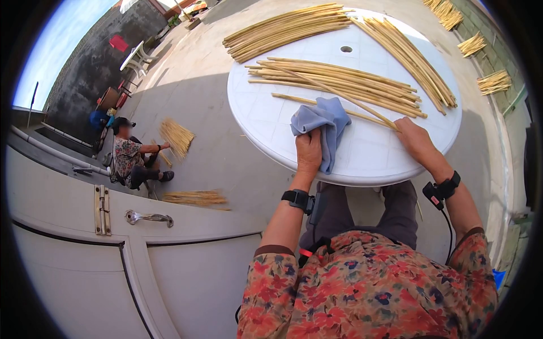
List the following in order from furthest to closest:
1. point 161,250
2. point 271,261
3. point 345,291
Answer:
point 161,250, point 271,261, point 345,291

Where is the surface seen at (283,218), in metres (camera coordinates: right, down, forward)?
(0.022, 0.096, 0.322)

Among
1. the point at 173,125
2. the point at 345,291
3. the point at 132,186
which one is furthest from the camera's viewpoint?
the point at 173,125

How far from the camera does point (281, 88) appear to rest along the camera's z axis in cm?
49.3

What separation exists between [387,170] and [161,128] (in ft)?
7.513

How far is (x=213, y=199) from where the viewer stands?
130.7 centimetres

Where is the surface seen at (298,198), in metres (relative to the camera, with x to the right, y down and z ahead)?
(0.053, 0.061, 0.340)

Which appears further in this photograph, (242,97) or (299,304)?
(242,97)

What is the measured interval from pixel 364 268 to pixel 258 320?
0.550ft

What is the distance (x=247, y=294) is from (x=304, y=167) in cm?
27.0

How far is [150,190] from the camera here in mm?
1672

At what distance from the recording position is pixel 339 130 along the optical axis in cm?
36.6

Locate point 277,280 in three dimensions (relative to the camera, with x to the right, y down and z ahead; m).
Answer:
(0.008, 0.172, 0.225)

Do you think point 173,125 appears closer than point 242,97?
No

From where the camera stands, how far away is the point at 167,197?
1560 millimetres

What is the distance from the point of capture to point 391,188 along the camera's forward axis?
1.889 feet

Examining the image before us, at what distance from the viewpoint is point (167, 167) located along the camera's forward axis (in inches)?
63.99

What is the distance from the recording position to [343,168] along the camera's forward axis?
38.3 cm

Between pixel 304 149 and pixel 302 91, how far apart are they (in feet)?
0.721

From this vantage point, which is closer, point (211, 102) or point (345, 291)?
point (345, 291)

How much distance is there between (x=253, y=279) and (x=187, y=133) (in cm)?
166.7

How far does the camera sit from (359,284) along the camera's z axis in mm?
174

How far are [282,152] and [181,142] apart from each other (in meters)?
1.483
